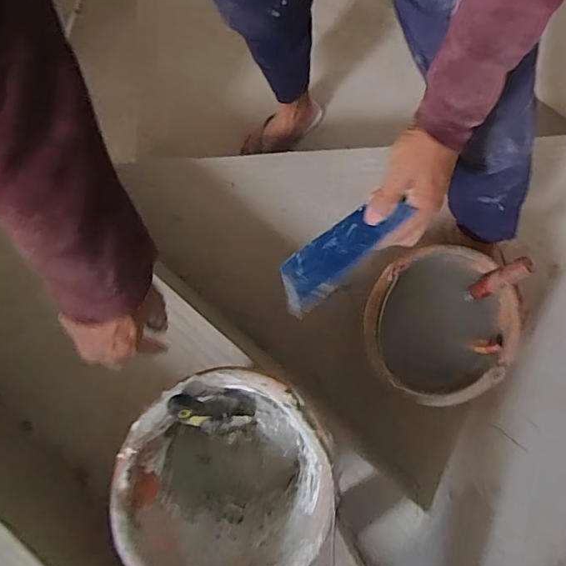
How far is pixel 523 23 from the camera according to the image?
342mm

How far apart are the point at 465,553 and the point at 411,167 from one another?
43.7 cm

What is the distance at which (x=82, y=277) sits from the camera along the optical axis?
41.5cm

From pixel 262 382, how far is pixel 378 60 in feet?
2.940

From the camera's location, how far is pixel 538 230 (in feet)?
3.079

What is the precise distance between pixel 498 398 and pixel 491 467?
0.473ft

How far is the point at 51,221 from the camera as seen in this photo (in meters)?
0.379

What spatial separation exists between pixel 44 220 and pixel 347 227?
26.6 cm

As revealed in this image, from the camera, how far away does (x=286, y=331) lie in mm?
994

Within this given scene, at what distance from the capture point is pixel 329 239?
1.685ft

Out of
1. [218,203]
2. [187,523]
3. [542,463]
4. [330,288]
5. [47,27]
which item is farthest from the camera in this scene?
[218,203]

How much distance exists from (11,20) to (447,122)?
1.045 ft

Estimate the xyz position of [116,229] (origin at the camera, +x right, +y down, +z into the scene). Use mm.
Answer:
(-130, -46, 418)

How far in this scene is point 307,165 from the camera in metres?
1.017

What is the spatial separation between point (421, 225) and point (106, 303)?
11.03 inches

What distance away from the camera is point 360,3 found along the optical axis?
1189 millimetres

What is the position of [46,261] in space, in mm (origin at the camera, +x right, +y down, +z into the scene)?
(-173, -20, 402)

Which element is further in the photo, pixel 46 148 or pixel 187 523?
pixel 187 523

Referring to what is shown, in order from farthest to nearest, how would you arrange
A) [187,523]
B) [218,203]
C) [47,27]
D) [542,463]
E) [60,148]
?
[218,203] → [187,523] → [542,463] → [60,148] → [47,27]

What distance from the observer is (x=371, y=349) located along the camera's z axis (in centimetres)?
77.4

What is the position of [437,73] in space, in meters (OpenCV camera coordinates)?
(0.136, -0.185, 0.402)

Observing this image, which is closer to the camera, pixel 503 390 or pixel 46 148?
pixel 46 148

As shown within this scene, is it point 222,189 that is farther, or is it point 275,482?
point 222,189
